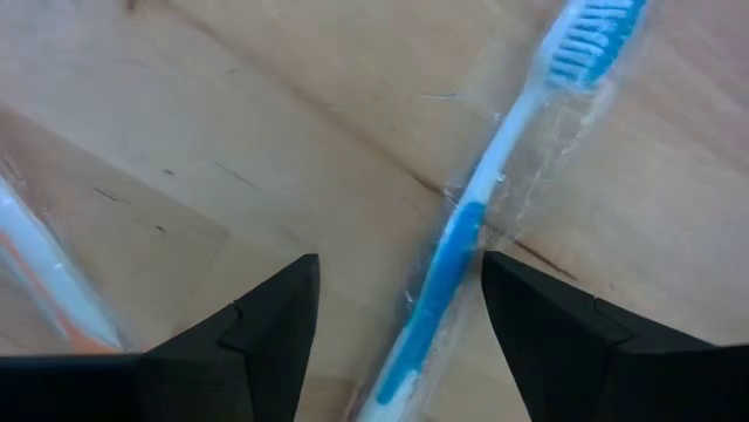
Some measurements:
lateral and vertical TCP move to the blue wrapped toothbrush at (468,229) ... right 1.5 centimetres, then up 1.4 centimetres
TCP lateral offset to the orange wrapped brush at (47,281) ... left 9.9 centimetres
